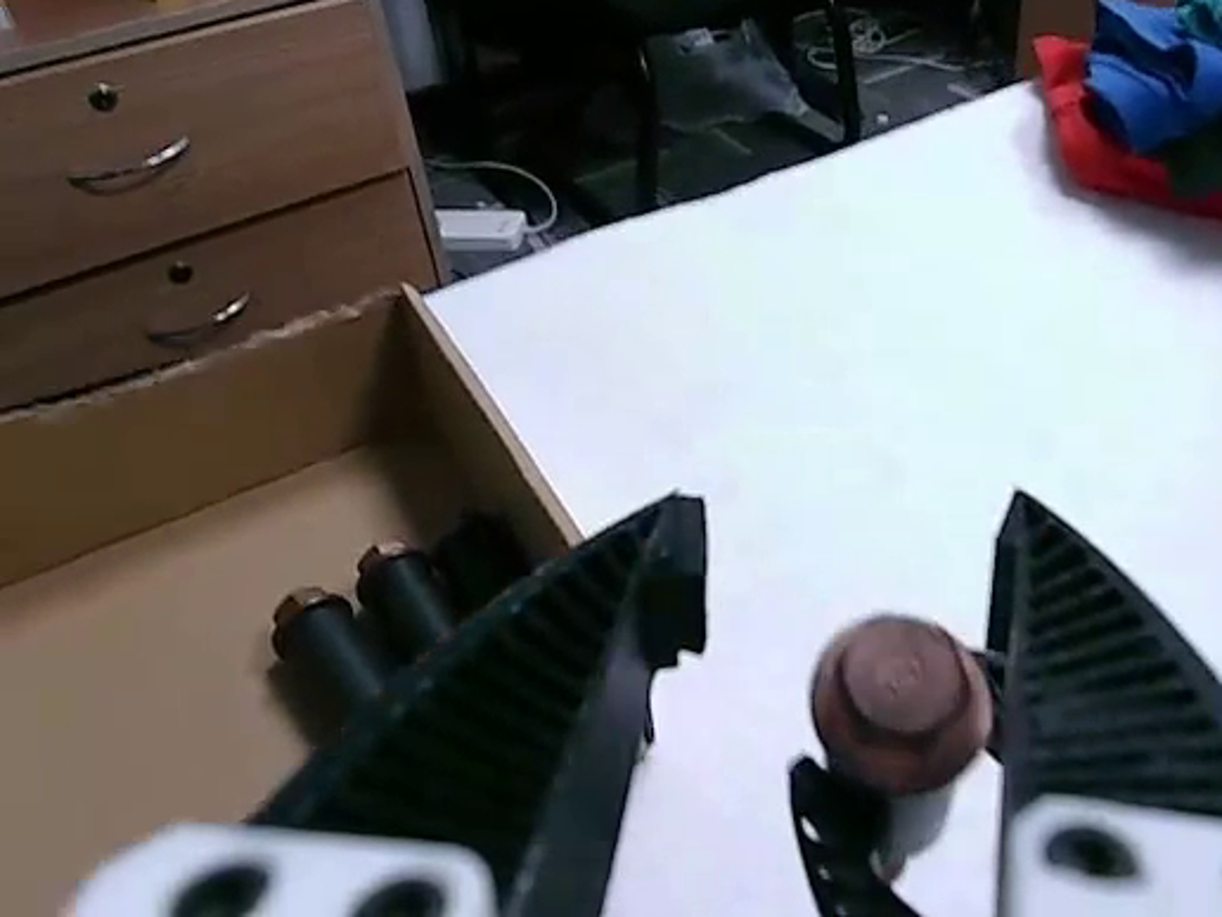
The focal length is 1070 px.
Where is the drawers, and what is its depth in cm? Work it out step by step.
Pixel: (166, 136)
Edges: (155, 41), (211, 229)
Size in pixels = √((211 − 155)² + (229 − 41)²) = 196 px
True size ≈ 19.2 cm
Depth = focal length × true size ÷ size in pixels = 1070 × 19.2 ÷ 196 = 104.8 cm
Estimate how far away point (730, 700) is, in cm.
28.2
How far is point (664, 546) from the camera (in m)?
0.117
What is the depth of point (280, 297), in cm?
116.7
